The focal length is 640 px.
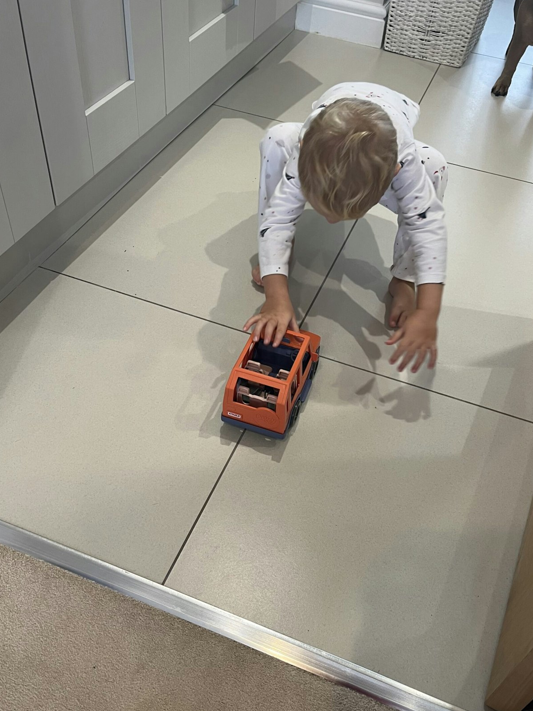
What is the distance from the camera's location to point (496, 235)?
1.42m

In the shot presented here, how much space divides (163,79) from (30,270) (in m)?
0.51

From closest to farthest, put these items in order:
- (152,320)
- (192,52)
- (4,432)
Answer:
1. (4,432)
2. (152,320)
3. (192,52)

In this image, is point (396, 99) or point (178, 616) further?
point (396, 99)

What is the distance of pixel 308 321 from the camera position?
3.93 ft

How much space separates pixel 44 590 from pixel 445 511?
1.85 ft

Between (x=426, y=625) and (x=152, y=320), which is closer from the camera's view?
(x=426, y=625)

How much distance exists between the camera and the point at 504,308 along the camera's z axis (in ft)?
4.10

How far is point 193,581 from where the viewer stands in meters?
0.84

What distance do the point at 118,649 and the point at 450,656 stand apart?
41 cm

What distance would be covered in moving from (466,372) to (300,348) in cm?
34

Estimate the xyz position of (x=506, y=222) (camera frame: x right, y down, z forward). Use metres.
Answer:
(0.55, -0.30, 1.45)

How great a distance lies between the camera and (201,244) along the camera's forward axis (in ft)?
4.35

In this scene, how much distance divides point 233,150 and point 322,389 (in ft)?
2.58

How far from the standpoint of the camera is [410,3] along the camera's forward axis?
1976 millimetres

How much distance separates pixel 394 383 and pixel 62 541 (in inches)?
23.1

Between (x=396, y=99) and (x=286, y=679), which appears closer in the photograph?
(x=286, y=679)

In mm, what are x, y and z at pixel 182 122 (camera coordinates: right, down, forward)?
(-214, -592, 1640)

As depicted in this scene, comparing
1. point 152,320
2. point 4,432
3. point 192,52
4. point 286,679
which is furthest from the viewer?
point 192,52

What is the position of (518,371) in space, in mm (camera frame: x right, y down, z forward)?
(453, 28, 1135)

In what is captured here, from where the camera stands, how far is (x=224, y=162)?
5.10 ft

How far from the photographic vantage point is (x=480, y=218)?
1454 millimetres

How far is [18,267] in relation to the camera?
4.02 ft
